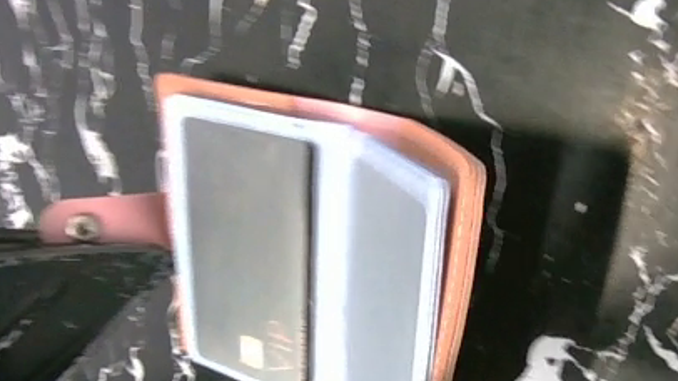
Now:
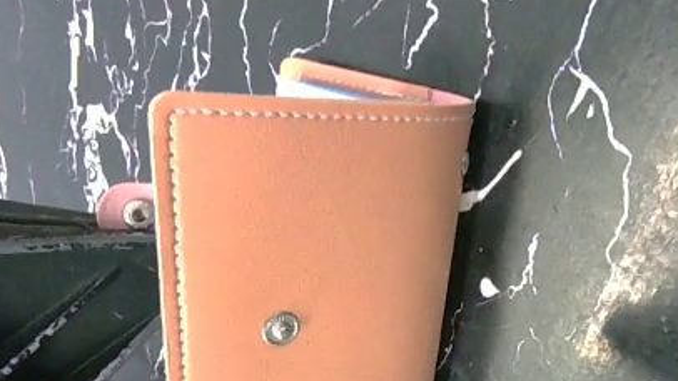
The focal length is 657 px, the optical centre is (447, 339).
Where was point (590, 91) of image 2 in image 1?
[455, 70]
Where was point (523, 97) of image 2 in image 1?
[399, 82]
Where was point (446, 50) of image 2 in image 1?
[328, 47]
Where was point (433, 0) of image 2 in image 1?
[306, 0]
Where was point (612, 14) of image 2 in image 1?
out of view
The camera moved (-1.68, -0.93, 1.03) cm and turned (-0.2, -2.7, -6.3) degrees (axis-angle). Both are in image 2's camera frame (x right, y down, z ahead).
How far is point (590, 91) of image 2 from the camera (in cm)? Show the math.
Same point in image 1: (455, 70)
Lens distortion: small
Without the rotation = (455, 70) rotated by (0.2, 2.7, 6.3) degrees = (516, 71)
Shift in x = 516 - 590 = -74 px
Pixels from centre = 516 - 447 = 69 px
Depth = (focal length * move right - pixels from centre * move ahead) / shift = (657 * (-1.68) - 69 * 1.03) / (-74) = (-1103.76 - 71.07) / (-74) = -1174.83 / (-74) = 15.9 cm
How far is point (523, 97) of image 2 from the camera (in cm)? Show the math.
Same point in image 1: (399, 82)
Lens distortion: small
Without the rotation = (399, 82) rotated by (0.2, 2.7, 6.3) degrees = (459, 78)
Shift in x = 459 - 523 = -64 px
Pixels from centre = 459 - 447 = 12 px
Depth = (focal length * move right - pixels from centre * move ahead) / shift = (657 * (-1.68) - 12 * 1.03) / (-64) = (-1103.76 - 12.36) / (-64) = -1116.12 / (-64) = 17.4 cm
